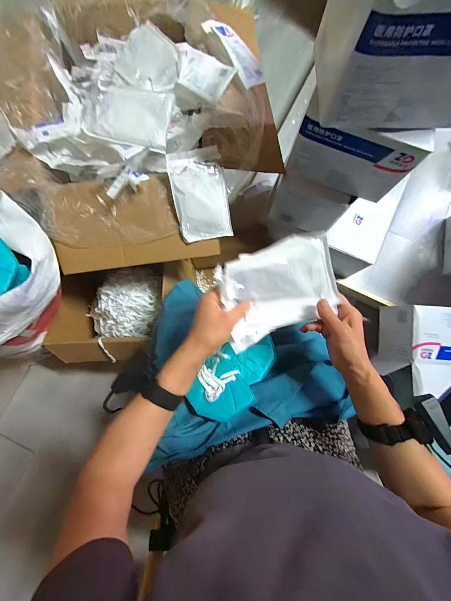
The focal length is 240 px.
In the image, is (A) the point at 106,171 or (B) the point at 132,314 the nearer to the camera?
(A) the point at 106,171

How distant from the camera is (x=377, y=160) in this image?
19.75 inches

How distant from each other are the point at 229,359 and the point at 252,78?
2.318ft

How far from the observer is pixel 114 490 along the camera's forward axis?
288 millimetres

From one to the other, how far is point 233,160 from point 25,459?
1.316 meters

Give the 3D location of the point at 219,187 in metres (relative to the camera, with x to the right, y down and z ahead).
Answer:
(-0.013, -0.262, 0.565)

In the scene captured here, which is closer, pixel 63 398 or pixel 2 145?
pixel 2 145

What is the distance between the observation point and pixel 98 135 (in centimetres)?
51.1

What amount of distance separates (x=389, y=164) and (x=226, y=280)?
1.431ft

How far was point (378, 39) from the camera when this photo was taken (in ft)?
1.056

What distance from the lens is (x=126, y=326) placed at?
0.772 metres

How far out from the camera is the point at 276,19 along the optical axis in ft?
4.186

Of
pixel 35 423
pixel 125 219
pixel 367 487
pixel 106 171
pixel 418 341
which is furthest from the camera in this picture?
pixel 35 423

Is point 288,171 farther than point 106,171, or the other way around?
point 288,171

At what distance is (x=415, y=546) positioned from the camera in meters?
0.193

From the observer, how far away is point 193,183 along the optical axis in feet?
1.805

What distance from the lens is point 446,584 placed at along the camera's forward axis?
0.167 meters

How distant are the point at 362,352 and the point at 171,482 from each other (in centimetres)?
51.0

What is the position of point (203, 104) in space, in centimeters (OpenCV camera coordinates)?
(-5.4, -47.3, 59.0)

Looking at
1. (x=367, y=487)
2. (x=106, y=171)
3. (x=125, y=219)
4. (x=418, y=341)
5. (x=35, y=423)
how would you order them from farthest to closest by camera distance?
(x=35, y=423)
(x=418, y=341)
(x=125, y=219)
(x=106, y=171)
(x=367, y=487)

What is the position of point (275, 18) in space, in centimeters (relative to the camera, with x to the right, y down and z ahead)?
(26.3, -147.3, 127.7)

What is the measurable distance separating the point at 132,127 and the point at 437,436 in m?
0.757

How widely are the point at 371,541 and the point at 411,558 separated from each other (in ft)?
0.085
